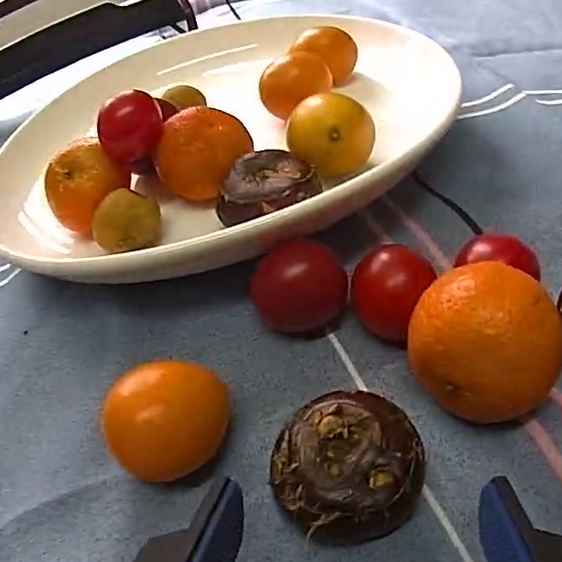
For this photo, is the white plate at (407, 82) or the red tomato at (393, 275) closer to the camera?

The red tomato

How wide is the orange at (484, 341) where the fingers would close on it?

~4.4 cm

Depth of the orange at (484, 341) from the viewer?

~13.2 cm

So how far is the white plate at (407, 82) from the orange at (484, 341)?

~19.4 cm

